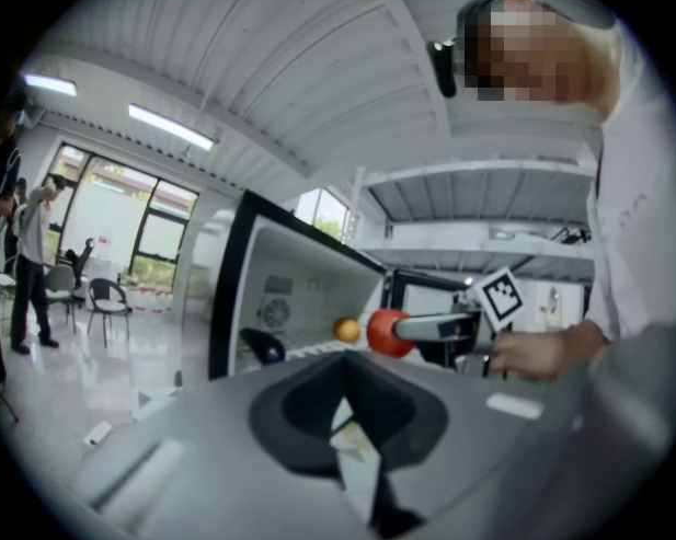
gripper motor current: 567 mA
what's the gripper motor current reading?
567 mA
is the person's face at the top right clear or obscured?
obscured, it's pixelated
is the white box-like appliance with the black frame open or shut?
it's open.
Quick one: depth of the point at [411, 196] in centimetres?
about 102.3 centimetres
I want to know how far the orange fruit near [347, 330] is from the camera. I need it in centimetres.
about 40.1 centimetres
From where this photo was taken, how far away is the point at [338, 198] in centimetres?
about 510.1 centimetres
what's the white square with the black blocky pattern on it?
a fiducial marker tag
